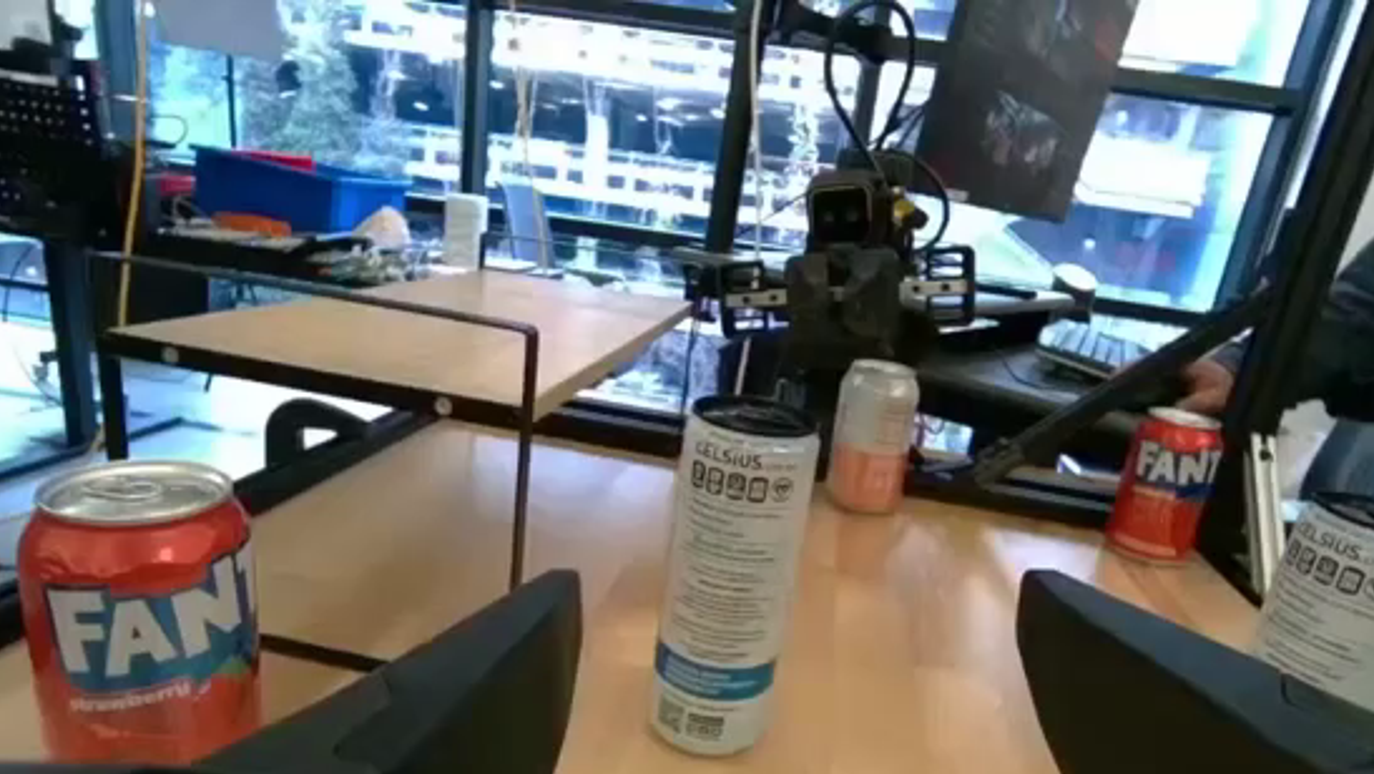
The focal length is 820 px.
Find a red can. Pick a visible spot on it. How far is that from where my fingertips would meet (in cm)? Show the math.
Where the fingertips would meet: at (796, 603), depth: about 11.0 cm
Red can: at (1174, 456), depth: about 64.1 cm
Ahead = object depth - fingertip depth = 64.1 - 11.0 = 53.1 cm
Right of the fingertips: about 34.9 cm
Down from the fingertips: about -2.3 cm
Distance = sqrt(ahead^2 + right^2 + down^2) = sqrt(53.1^2 + 34.9^2 + (-2.3)^2) = 63.6 cm
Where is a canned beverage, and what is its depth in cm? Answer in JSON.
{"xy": [136, 541], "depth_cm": 25.3}
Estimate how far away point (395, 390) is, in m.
0.345
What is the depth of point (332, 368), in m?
0.352
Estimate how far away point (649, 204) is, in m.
3.315
